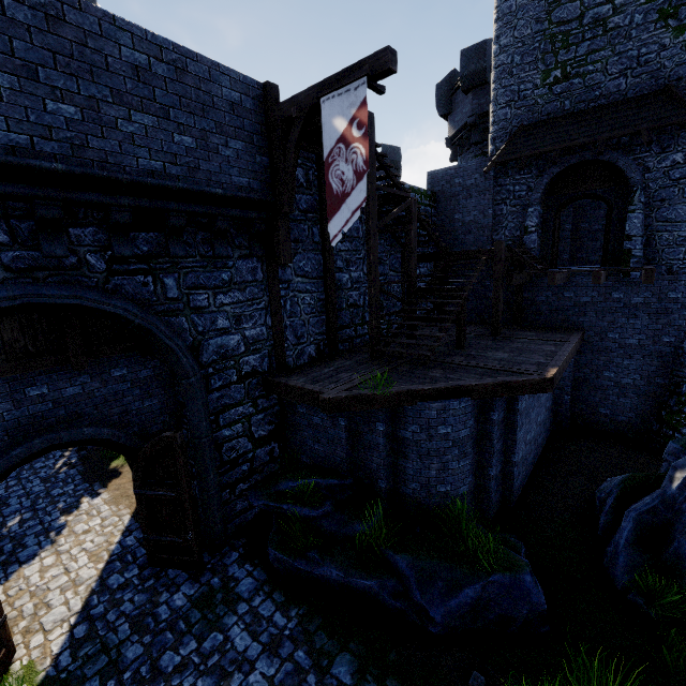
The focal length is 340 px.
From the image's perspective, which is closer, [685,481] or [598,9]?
[685,481]

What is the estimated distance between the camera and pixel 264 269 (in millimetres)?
8930

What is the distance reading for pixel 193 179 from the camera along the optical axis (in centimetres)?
683

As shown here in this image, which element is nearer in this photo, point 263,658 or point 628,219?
point 263,658

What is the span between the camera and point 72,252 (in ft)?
19.2

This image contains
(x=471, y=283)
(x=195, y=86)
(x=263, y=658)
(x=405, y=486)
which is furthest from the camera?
(x=471, y=283)

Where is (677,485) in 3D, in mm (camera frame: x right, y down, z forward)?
(6653, 2821, 6812)

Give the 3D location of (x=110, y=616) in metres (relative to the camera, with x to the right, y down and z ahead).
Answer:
(-4.77, 5.63, 7.05)

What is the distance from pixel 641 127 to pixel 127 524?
64.2 feet

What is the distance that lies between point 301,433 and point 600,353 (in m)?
11.8

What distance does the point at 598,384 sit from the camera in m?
13.3

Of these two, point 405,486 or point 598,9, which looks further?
point 598,9

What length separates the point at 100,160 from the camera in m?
5.64

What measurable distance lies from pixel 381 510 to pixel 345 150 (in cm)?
750

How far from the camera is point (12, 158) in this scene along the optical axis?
480cm

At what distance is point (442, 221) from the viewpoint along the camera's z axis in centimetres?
1600

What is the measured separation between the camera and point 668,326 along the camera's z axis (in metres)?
11.8

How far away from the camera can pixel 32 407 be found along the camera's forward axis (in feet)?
21.0

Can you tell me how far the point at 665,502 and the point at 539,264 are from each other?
888 centimetres

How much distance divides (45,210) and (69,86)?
1.94m

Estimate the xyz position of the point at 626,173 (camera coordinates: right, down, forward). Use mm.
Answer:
(9654, -5785, 11680)

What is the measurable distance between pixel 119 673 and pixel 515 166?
18.6 m

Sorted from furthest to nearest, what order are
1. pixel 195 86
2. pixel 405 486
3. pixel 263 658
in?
1. pixel 405 486
2. pixel 195 86
3. pixel 263 658
